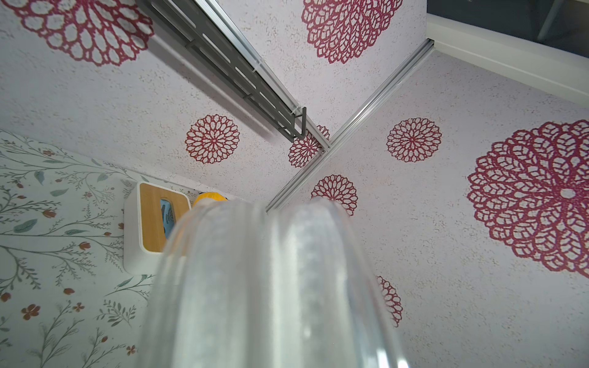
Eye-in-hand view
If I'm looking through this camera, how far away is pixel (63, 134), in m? I'd say 0.453 metres.
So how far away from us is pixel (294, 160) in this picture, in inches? The depth is 35.4 inches.
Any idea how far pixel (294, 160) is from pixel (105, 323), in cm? About 73.4 centimetres.
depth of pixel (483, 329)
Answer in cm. The depth is 53.8 centimetres.
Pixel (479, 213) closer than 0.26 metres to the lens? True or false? false
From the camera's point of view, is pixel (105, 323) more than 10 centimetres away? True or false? true
